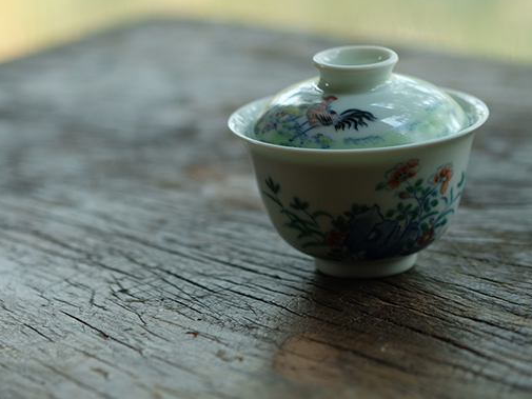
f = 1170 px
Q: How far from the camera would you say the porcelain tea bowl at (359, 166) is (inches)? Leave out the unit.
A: 16.3
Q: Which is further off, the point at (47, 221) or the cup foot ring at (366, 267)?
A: point at (47, 221)
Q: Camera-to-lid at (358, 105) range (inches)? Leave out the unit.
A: 16.5
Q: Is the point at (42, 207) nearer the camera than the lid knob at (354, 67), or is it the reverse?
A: lid knob at (354, 67)
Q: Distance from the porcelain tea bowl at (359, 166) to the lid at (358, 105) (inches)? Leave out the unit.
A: 0.9
